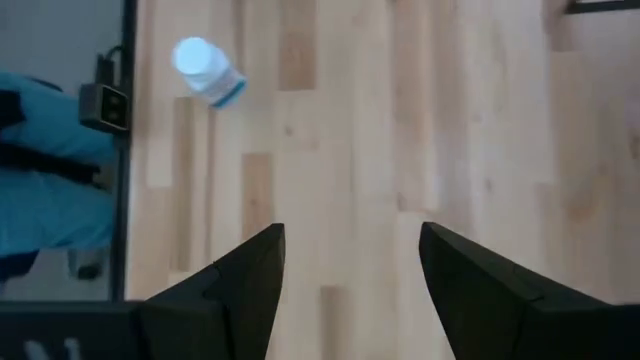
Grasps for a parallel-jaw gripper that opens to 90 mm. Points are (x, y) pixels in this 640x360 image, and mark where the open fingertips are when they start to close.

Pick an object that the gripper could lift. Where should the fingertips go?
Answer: [[184, 94], [231, 48]]

